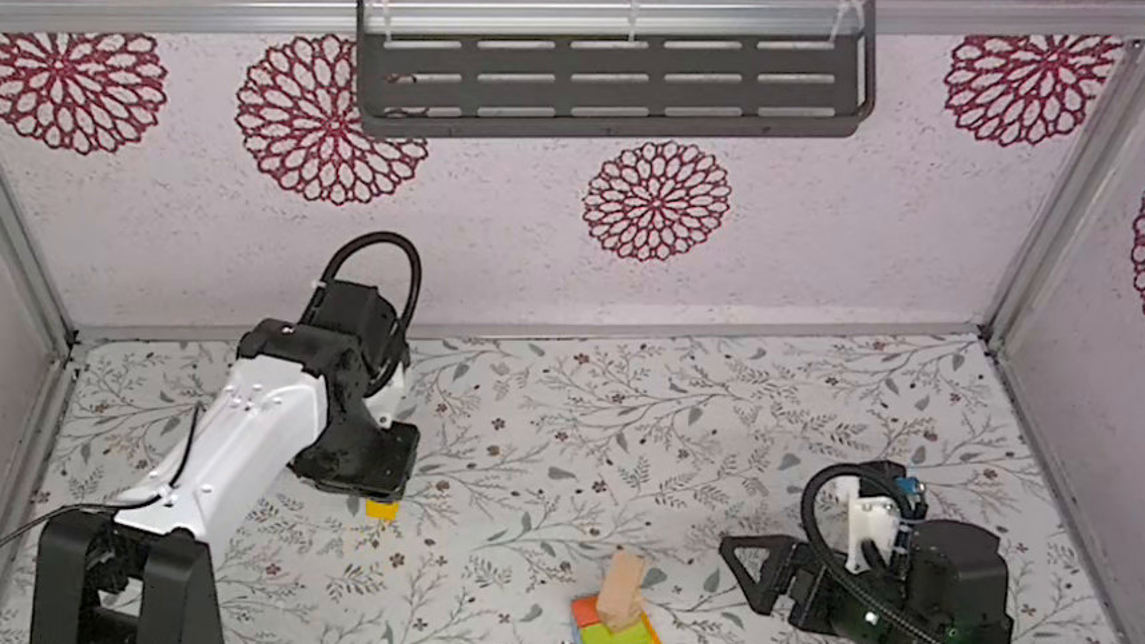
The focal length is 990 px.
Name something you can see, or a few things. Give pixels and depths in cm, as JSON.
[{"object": "green wood block", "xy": [601, 643], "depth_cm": 94.7}, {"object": "natural wood long block", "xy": [620, 597], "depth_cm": 89.0}]
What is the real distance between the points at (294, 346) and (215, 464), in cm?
13.6
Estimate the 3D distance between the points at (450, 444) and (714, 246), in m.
0.403
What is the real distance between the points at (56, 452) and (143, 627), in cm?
68.5
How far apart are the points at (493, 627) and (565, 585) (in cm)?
8.7
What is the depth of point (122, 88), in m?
1.025
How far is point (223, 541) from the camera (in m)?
0.582
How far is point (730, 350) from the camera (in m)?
1.232
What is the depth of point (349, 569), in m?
1.029
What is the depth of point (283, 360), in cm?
68.1
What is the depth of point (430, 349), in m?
1.235
